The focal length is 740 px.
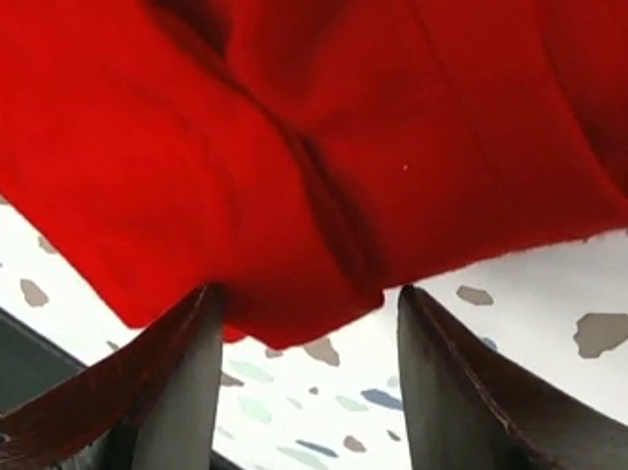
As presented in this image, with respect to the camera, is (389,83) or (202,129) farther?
(202,129)

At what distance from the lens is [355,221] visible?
0.133 meters

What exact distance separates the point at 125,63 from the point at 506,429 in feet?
0.299

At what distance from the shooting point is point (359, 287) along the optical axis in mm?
142

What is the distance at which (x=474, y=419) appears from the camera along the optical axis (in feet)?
0.269

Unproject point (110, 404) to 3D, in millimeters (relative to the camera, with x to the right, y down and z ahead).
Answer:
(-24, 20, 86)

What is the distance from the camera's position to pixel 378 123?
0.112m

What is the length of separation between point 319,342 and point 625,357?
0.274 feet

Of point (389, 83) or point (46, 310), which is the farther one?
point (46, 310)

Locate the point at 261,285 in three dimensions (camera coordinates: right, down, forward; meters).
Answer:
(-0.011, 0.010, 0.152)

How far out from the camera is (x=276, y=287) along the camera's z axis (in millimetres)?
150

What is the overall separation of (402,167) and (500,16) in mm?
33

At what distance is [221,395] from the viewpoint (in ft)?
0.889

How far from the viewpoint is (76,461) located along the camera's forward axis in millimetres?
64

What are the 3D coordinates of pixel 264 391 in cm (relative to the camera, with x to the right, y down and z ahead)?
(-1.7, 5.3, 25.4)

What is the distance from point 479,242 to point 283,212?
1.42 inches

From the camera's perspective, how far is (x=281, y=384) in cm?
24.4

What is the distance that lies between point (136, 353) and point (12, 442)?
3.3 cm

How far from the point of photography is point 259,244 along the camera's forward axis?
0.473 feet

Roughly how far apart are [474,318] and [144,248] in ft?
0.261

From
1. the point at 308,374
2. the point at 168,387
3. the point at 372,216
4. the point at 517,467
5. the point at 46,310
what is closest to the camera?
the point at 517,467

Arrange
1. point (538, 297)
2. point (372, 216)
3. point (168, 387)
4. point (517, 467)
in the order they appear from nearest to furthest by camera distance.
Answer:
point (517, 467)
point (168, 387)
point (372, 216)
point (538, 297)
